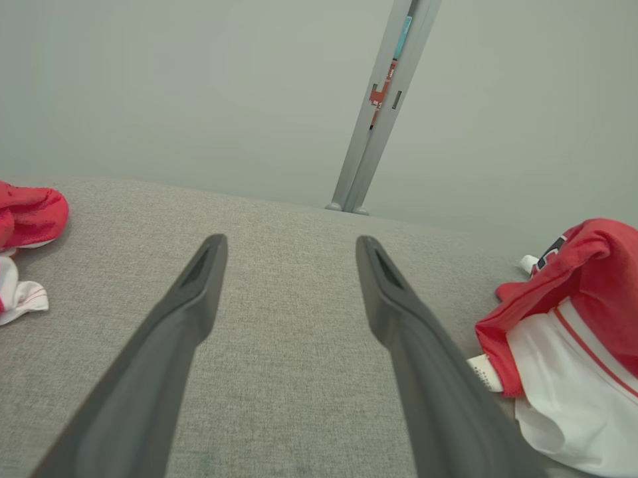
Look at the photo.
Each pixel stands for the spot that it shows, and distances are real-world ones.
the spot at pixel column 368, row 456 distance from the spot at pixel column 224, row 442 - 7.7 centimetres
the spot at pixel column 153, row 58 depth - 53.7 centimetres
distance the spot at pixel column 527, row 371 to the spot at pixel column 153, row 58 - 67.2 centimetres
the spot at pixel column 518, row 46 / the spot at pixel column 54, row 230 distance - 78.2 centimetres
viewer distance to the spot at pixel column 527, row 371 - 23.1 centimetres
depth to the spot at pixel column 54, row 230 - 22.7 centimetres
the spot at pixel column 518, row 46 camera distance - 62.4 centimetres
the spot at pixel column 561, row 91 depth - 68.5 centimetres
